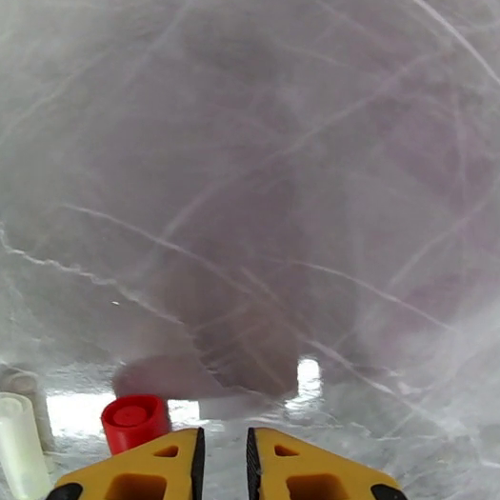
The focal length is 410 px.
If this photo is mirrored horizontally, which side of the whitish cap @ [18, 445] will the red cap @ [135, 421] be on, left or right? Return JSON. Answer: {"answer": "left"}
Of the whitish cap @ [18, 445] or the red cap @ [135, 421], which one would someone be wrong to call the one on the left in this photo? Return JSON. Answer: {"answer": "the red cap"}
